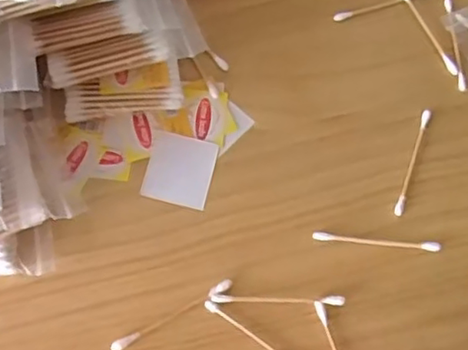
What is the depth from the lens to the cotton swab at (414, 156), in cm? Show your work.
Edge pixels: (428, 109), (396, 216)
True size parallel to the image plane ~ 6.8 cm
Size in pixels = sqrt((428 - 396)**2 + (216 - 109)**2) = 112 px
Focal length ~ 610 px
Distance = focal length * true size / size in pixels = 610 * 6.8 / 112 = 37.0 cm
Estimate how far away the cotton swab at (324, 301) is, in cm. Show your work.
Edge pixels: (211, 300), (344, 300)
True size parallel to the image plane ~ 7.2 cm
Size in pixels = 344 - 211 = 133 px
Distance = focal length * true size / size in pixels = 610 * 7.2 / 133 = 33.0 cm
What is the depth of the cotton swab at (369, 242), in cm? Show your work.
Edge pixels: (312, 235), (441, 248)
True size parallel to the image plane ~ 7.4 cm
Size in pixels = sqrt((441 - 312)**2 + (248 - 235)**2) = 130 px
Distance = focal length * true size / size in pixels = 610 * 7.4 / 130 = 34.7 cm
